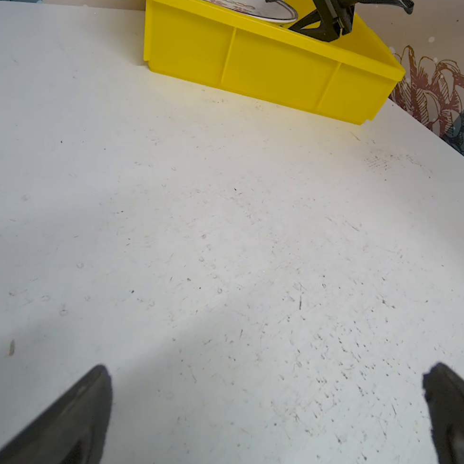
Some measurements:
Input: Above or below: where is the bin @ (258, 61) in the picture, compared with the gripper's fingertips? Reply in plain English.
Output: In the picture, the bin @ (258, 61) is above the gripper's fingertips.
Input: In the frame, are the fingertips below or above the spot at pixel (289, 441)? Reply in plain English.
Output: The fingertips appear above the spot at pixel (289, 441) in the frame.
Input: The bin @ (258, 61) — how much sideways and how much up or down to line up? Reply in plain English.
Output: That's 0.5in to the left and 1.8in up.
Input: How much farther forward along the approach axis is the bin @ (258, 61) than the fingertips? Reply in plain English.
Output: Around 15.3in forward.
